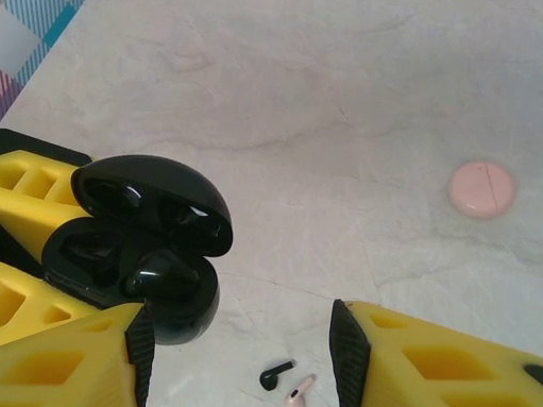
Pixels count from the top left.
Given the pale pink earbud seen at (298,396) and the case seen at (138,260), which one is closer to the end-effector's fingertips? the case
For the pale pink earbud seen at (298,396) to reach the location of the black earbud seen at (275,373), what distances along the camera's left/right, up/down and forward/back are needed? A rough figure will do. left: 0.02m, up: 0.01m and forward: 0.01m
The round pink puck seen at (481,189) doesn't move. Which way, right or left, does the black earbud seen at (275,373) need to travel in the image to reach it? right
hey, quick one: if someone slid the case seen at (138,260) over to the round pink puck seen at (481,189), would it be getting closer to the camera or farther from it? farther
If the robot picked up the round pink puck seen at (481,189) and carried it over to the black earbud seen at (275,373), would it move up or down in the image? down
